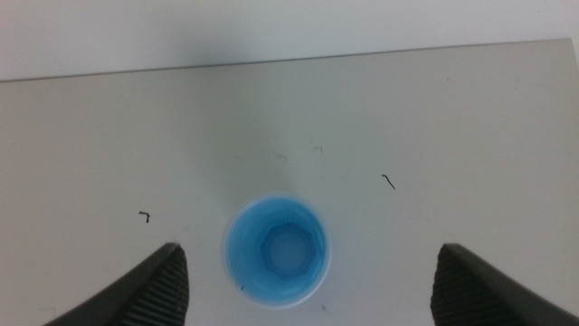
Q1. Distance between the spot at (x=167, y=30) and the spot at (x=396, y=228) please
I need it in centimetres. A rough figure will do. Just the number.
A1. 25

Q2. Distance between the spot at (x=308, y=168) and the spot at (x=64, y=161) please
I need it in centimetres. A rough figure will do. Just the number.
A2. 24

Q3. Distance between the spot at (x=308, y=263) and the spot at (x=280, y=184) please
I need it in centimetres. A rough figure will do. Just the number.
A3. 7

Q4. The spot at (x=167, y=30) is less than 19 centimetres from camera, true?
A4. no

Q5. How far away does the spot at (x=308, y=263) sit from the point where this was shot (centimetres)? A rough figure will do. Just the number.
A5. 34

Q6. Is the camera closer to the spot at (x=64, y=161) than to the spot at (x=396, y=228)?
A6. no

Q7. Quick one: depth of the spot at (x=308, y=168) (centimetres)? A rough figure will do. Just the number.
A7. 37

